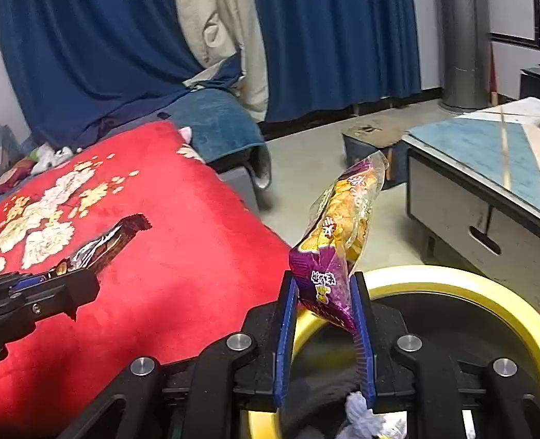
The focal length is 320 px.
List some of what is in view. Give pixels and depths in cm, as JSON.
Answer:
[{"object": "shiny purple plastic snack packet", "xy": [339, 242], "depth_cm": 11.0}]

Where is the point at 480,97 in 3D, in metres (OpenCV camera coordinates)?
(1.497, -0.891, 1.794)

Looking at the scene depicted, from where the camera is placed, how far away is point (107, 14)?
1.358m

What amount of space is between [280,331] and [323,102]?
2102 millimetres

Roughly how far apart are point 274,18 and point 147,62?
0.788 metres

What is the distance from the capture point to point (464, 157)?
1.994ft

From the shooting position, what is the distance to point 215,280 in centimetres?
26.9

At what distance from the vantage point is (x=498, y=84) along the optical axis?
5.785ft

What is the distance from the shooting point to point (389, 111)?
2104 mm

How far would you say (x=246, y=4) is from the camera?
152.8 centimetres

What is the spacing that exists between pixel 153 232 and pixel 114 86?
163.8 centimetres

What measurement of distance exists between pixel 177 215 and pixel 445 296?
312 mm

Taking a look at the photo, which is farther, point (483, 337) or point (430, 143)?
point (430, 143)

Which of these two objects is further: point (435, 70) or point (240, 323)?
point (435, 70)

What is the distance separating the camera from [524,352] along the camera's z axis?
20.5 centimetres

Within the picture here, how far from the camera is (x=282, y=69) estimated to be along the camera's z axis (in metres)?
1.798

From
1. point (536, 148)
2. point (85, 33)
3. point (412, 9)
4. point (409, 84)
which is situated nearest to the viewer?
point (536, 148)

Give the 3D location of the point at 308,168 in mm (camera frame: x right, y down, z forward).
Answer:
(201, -265, 1640)
